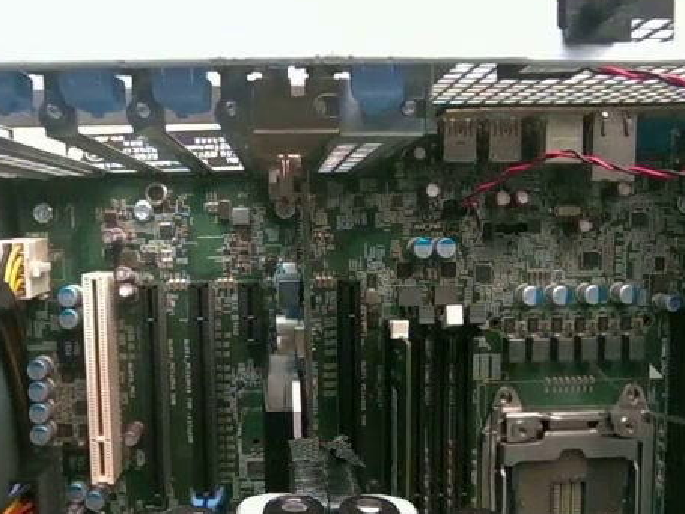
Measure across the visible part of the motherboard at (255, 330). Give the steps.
Real size ≈ 27.2 cm
Endpoints: (29, 321), (667, 348)
Size in pixels = √((667 − 29)² + (348 − 321)²) = 639 px
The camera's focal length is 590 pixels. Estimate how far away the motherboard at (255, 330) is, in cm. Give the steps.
Depth = focal length × real size / size in pixels = 590 × 27.2 / 639 = 25.1 cm
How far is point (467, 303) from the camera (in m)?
0.250
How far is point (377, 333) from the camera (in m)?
0.250
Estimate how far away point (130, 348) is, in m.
0.248
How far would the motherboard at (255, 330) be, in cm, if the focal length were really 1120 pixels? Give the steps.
Depth = focal length × real size / size in pixels = 1120 × 27.2 / 639 = 47.7 cm
